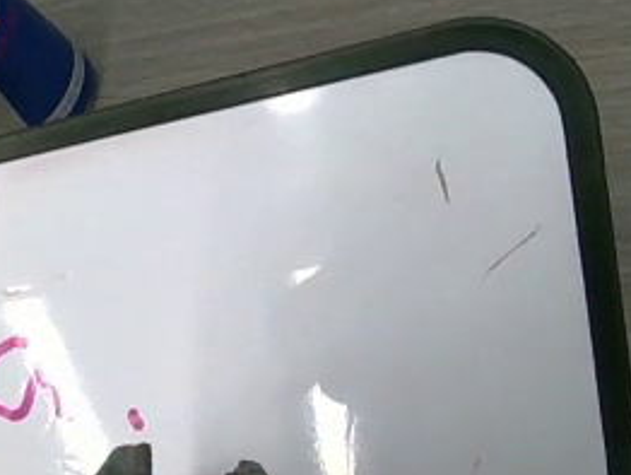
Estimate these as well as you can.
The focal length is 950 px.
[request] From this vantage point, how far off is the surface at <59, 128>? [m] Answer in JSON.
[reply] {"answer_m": 0.192}
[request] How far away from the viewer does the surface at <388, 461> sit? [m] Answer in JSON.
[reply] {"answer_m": 0.187}
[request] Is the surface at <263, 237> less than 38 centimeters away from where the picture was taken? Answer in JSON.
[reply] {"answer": true}
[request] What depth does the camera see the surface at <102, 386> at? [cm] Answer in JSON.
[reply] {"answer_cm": 19.8}
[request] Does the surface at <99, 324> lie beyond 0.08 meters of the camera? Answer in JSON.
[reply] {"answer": true}
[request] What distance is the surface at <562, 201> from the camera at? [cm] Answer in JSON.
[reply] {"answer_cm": 17.3}
